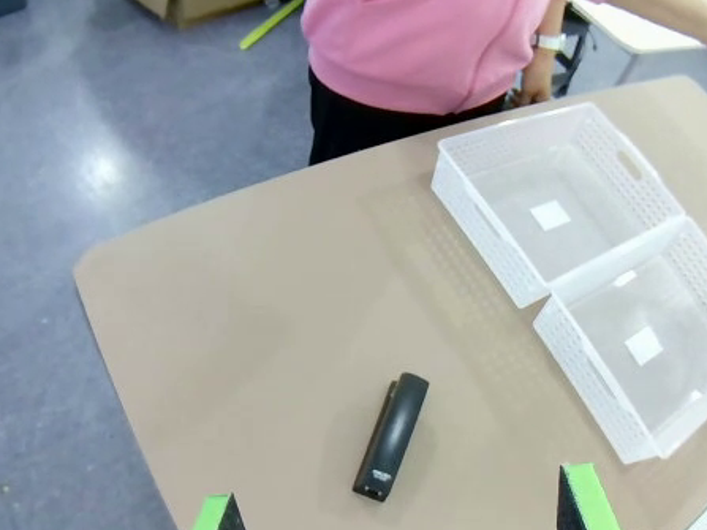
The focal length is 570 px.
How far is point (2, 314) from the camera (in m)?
1.439
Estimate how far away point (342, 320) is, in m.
0.598
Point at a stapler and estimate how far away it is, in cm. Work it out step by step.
Position in the image: (389, 435)
Edges: (368, 498), (414, 373)
Apparent size = √((414 − 368)² + (498 − 373)²) = 133 px
True size ≈ 12.1 cm
Distance from the camera = focal length × true size / apparent size = 570 × 12.1 / 133 = 51.9 cm
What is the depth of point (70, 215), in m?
1.620
